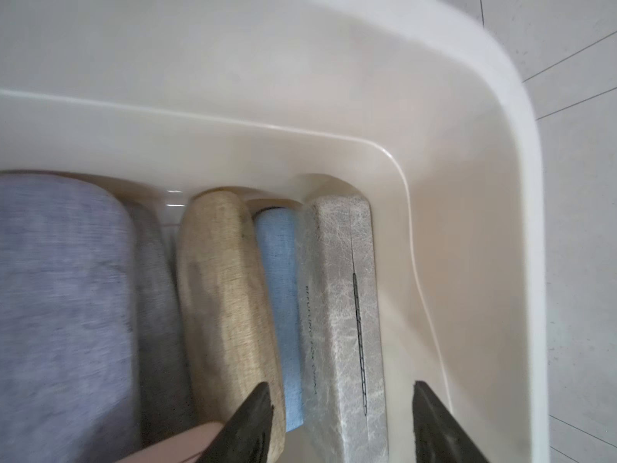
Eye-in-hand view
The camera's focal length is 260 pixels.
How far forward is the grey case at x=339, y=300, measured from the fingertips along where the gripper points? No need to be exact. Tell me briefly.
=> Approximately 5 centimeters.
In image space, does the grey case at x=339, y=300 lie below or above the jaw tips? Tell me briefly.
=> In the photo, the grey case at x=339, y=300 is above the jaw tips.
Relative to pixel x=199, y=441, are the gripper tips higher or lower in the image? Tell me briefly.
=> In the image, the gripper tips appear higher than pixel x=199, y=441.
